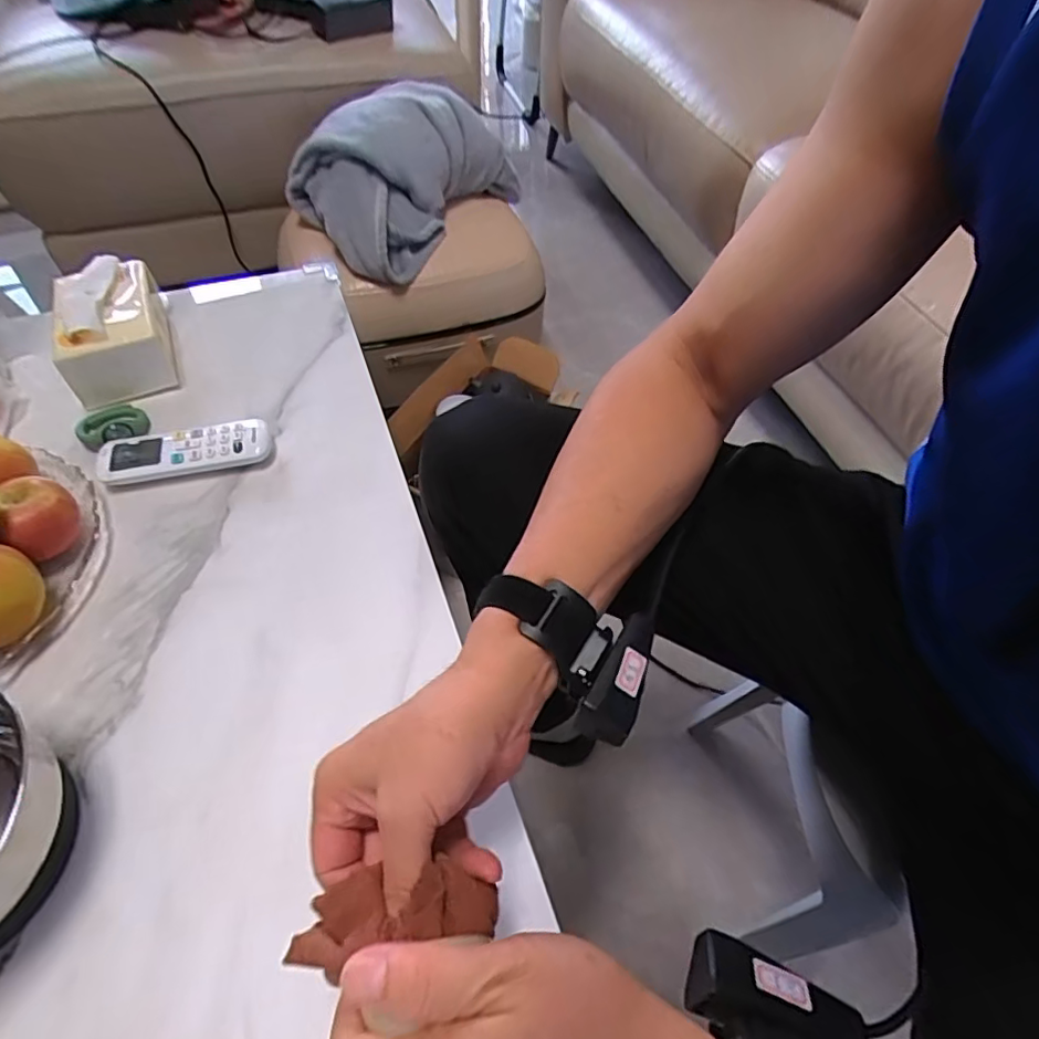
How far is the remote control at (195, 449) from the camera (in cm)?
55.0
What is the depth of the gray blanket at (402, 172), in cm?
96.0
